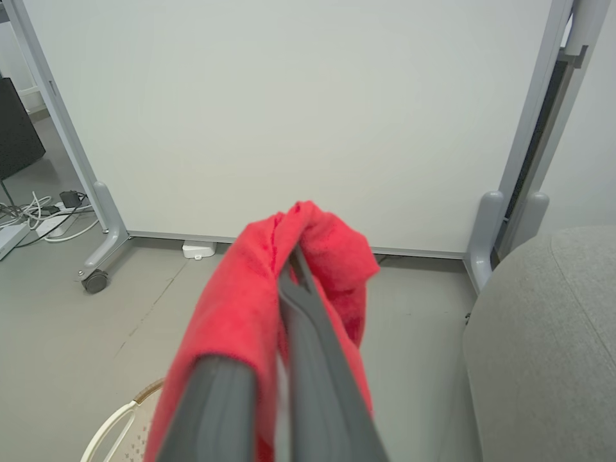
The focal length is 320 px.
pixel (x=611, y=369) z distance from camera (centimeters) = 25.3
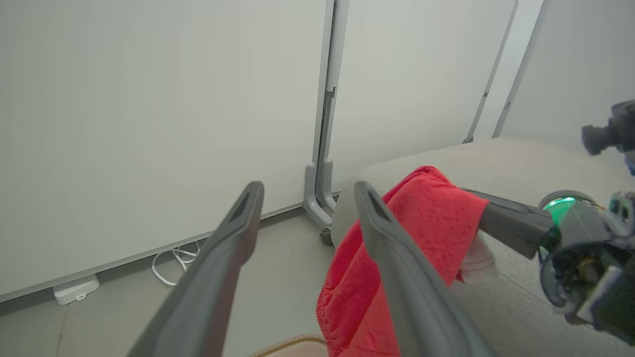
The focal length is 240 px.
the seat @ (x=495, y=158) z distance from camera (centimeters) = 68.8
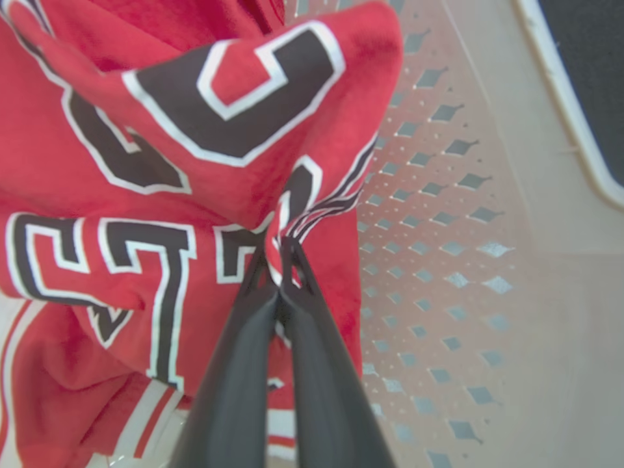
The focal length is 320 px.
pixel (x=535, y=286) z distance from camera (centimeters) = 10.0
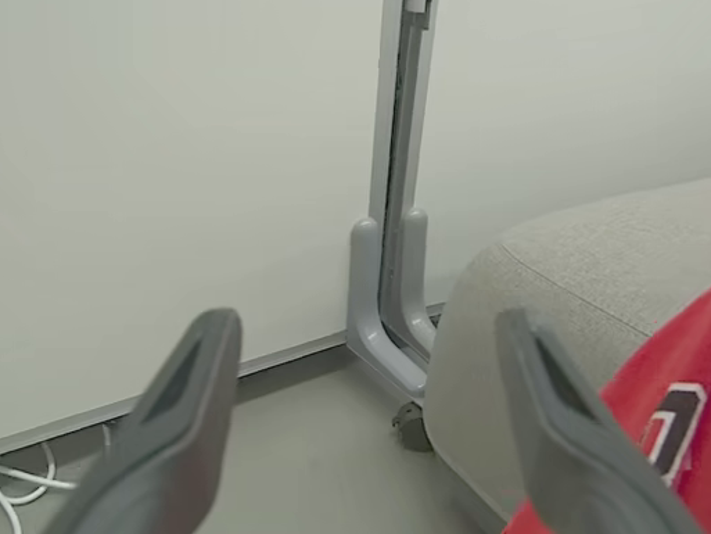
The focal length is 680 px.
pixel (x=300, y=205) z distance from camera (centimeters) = 79.9
